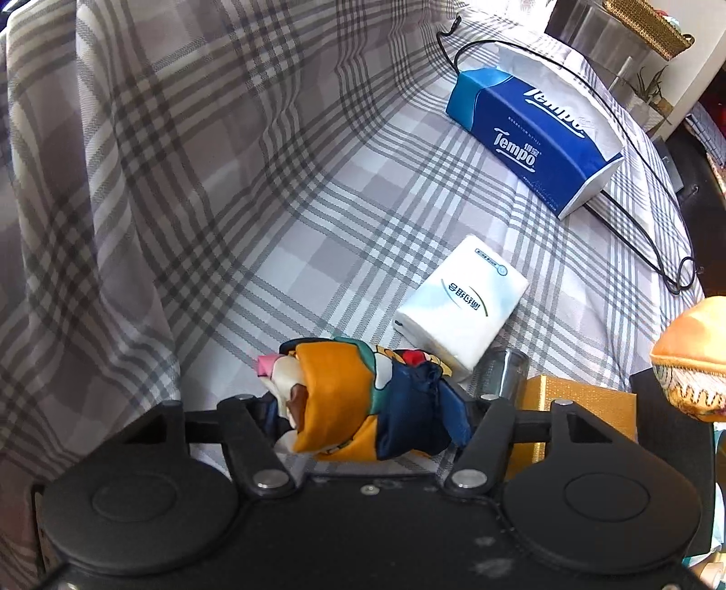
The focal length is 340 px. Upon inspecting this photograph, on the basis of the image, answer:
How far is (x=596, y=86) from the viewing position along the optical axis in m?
0.44

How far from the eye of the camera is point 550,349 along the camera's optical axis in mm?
210

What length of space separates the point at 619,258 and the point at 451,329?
8.93 inches

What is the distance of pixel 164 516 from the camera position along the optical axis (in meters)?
0.04

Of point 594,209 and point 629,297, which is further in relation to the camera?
point 594,209

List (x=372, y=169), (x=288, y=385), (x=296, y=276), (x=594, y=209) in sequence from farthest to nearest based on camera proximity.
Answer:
(x=594, y=209) → (x=372, y=169) → (x=296, y=276) → (x=288, y=385)

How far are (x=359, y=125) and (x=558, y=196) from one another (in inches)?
7.22

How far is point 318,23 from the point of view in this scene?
6.67 inches

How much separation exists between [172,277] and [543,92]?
33.5cm

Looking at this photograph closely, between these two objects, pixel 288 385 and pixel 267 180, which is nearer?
pixel 288 385

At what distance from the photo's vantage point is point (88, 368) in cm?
11.9

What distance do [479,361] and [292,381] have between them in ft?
0.39

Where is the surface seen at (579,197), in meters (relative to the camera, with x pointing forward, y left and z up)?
(0.240, -0.175, 0.086)

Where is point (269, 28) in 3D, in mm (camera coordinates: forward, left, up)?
(144, 60, 157)

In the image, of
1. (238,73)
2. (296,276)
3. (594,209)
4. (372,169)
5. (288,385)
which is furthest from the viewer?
(594,209)

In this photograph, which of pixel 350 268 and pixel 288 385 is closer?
pixel 288 385

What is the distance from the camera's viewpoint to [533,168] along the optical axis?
0.26 meters

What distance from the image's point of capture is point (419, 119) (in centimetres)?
30.0

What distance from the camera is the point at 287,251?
0.690 ft

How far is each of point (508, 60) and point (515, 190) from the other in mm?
138

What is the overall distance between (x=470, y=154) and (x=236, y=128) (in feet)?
0.70

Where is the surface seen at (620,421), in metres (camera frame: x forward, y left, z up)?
(0.156, -0.152, -0.075)

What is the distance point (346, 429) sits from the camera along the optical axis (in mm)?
119
